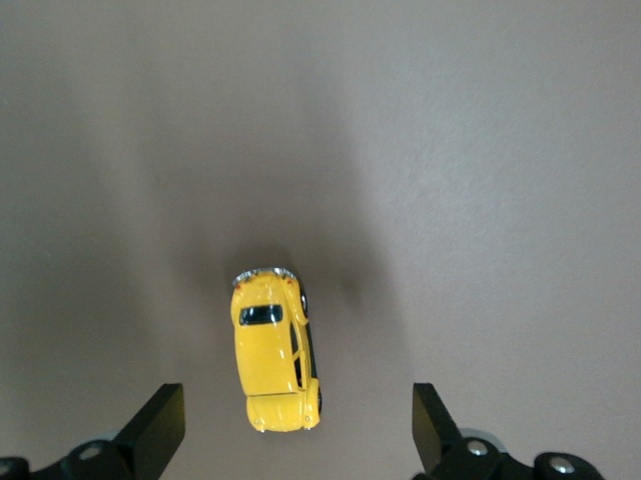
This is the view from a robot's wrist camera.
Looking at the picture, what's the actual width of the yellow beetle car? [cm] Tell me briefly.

The yellow beetle car: about 4.9 centimetres.

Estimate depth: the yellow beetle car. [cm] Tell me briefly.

About 22.4 centimetres.

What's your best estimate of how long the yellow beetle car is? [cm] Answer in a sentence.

It's about 10.4 centimetres long.

